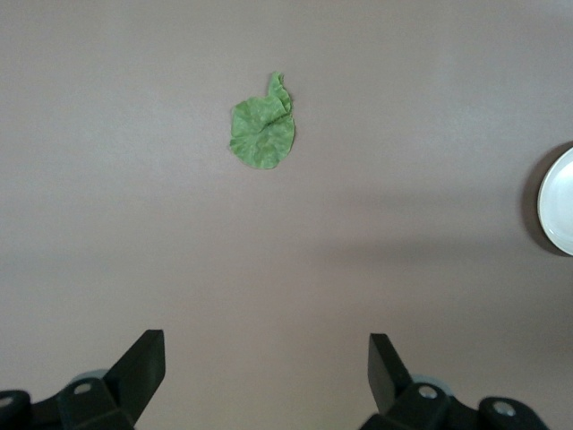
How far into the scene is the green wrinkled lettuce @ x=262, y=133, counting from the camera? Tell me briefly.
56.1 cm.
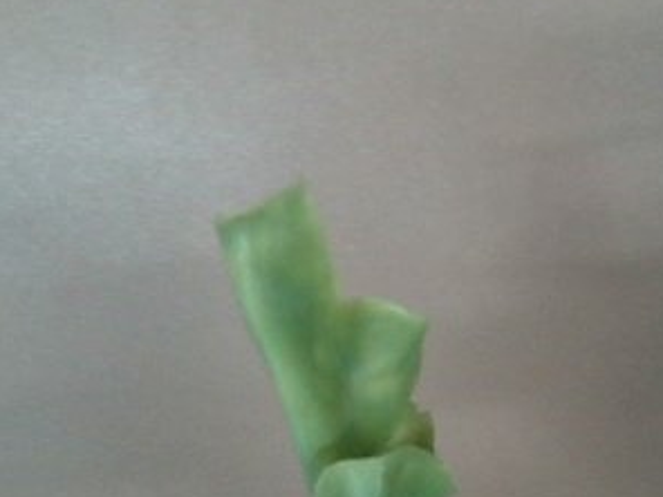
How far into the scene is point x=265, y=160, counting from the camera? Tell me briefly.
28.2 cm.
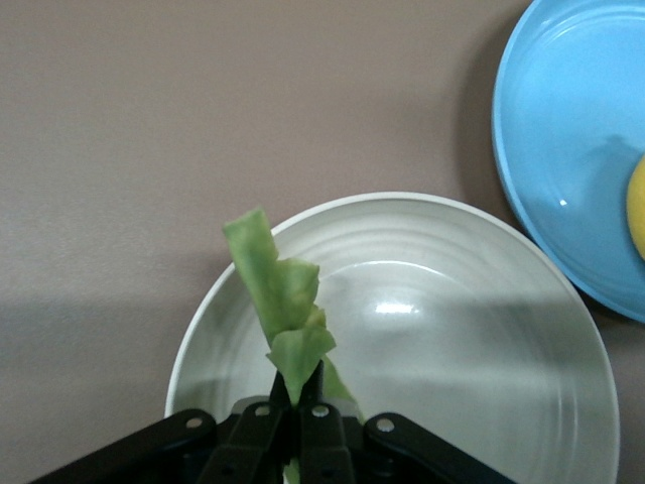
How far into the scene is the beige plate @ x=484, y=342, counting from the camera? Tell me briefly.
19.2 cm.
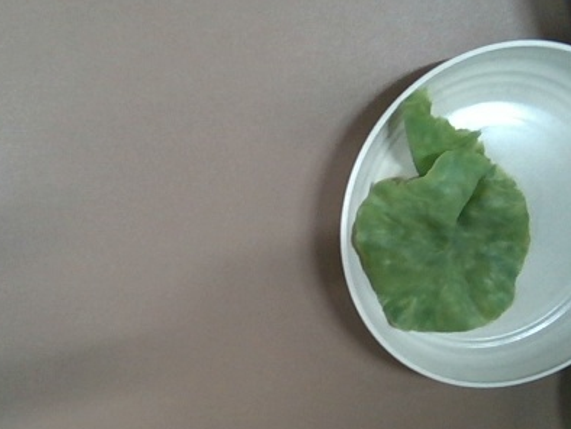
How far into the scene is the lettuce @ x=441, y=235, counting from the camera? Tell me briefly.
32.9 cm.
